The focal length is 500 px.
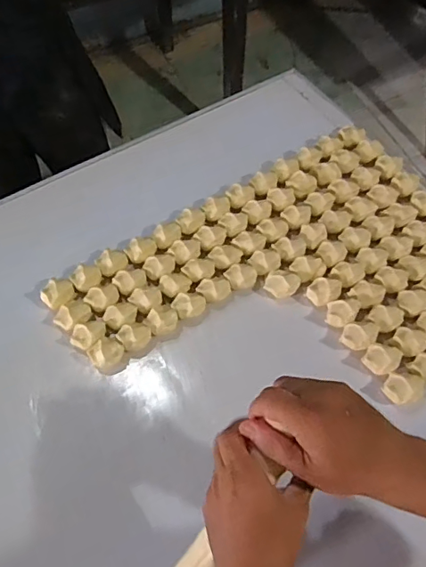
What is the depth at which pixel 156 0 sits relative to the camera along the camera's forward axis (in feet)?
7.076

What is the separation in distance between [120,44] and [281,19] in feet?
2.340

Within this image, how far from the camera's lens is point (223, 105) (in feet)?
3.159

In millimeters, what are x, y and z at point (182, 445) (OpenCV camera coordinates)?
(-39, 209, 631)

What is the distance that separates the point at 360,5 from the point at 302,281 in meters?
2.305

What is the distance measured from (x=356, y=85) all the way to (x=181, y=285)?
189.5 centimetres

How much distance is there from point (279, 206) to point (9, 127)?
51.7cm

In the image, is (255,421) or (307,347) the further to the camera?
(307,347)

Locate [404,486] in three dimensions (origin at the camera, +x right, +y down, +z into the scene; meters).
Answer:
(0.146, 0.155, 0.370)

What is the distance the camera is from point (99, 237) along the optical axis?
89.9cm

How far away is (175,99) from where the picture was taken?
228.3 centimetres

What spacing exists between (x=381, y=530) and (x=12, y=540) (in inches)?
17.79

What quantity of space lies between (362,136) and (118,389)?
57.6cm

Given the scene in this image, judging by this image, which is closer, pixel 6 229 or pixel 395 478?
pixel 395 478

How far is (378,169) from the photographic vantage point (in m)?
0.828

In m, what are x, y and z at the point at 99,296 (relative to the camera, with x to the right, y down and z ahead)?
(-0.162, 0.022, 0.725)

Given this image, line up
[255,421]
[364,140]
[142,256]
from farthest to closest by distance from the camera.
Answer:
[364,140] > [142,256] > [255,421]

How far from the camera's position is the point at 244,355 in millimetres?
694

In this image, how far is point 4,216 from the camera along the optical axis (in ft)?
2.712

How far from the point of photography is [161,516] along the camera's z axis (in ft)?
1.946

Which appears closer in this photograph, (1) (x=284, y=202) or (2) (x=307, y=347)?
(2) (x=307, y=347)

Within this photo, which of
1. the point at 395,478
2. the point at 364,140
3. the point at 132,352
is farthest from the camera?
the point at 364,140

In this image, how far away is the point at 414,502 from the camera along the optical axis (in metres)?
0.369
